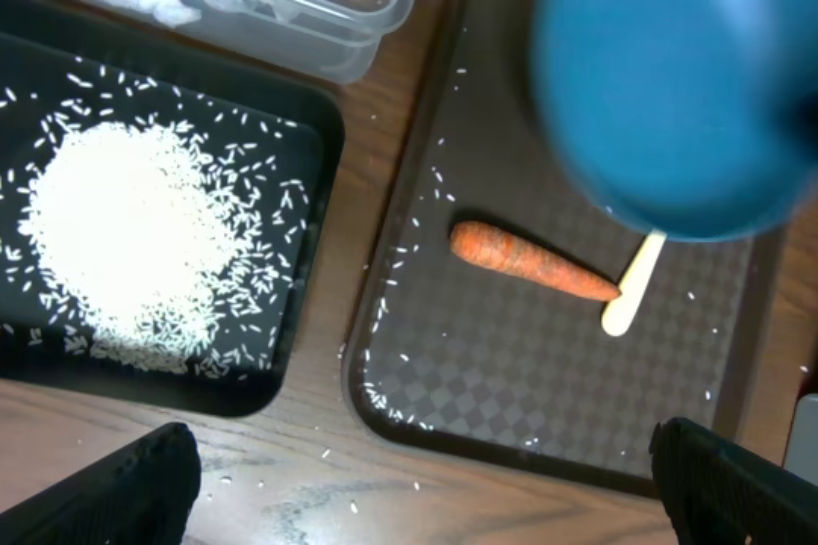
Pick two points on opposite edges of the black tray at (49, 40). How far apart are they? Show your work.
Real span ≈ 20.4 cm
Opposite edges: (83, 390), (145, 34)
Apparent span = √((145 - 83)² + (390 - 34)²) = 361 px
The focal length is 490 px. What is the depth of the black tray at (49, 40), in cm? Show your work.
Depth = focal length × real span / apparent span = 490 × 20.4 / 361 = 27.7 cm
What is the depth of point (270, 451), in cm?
30.3
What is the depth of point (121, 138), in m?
0.286
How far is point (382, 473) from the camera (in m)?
0.318
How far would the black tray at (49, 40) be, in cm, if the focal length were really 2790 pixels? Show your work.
Depth = focal length × real span / apparent span = 2790 × 20.4 / 361 = 157.7 cm
